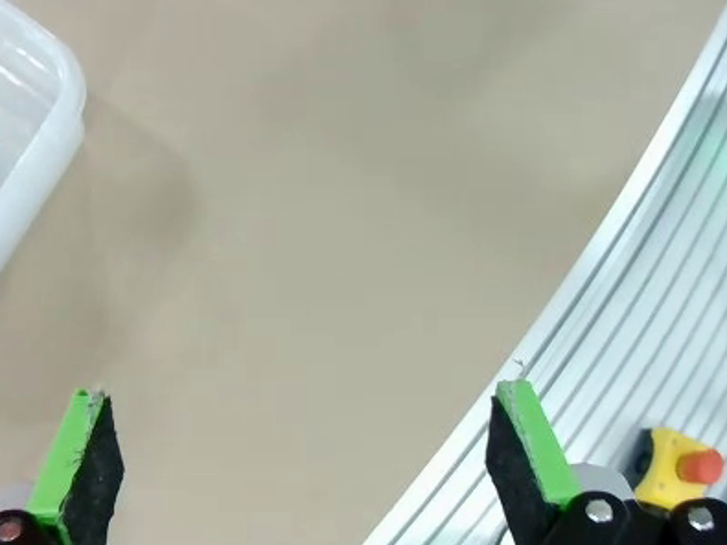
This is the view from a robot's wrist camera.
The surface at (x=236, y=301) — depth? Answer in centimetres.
Approximately 48.4 cm.
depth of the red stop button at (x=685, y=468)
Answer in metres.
Approximately 0.623 m.
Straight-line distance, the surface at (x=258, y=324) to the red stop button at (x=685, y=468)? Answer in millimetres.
Approximately 467 mm.
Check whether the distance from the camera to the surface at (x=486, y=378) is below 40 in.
Yes.
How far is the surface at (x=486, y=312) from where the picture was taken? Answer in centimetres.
Approximately 51.9 cm.
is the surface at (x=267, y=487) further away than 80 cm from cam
No.
